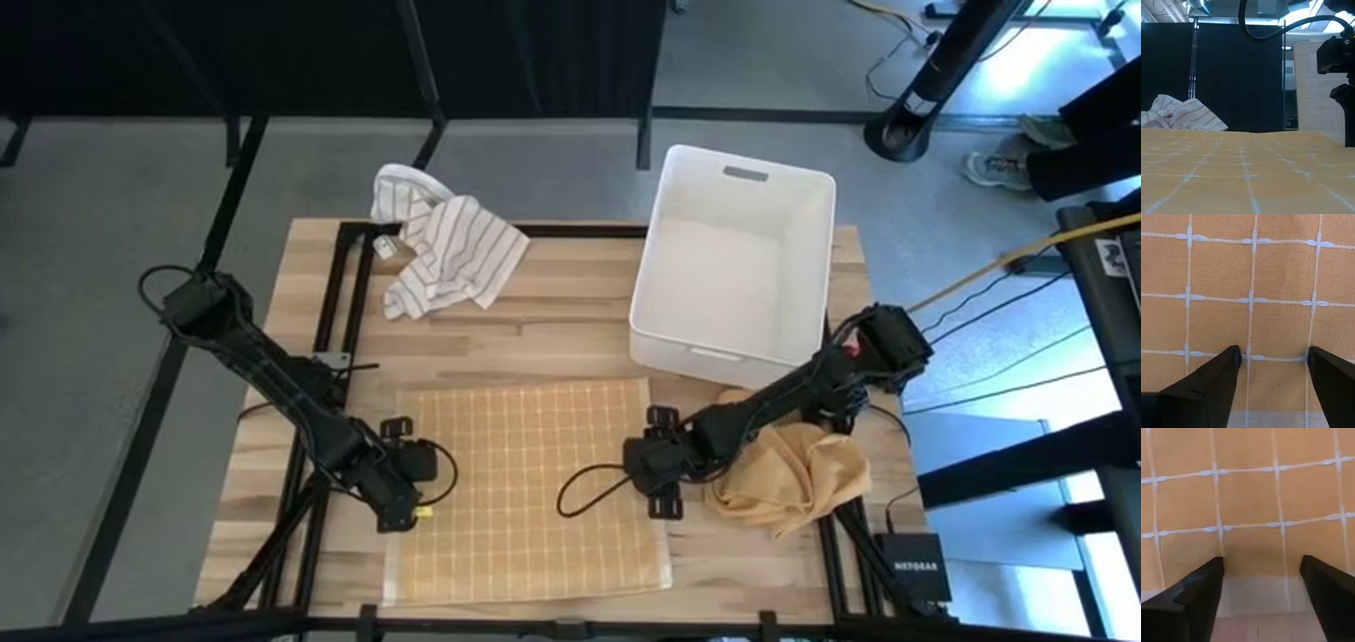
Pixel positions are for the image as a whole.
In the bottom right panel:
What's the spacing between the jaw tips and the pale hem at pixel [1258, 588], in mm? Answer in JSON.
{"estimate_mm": 12}
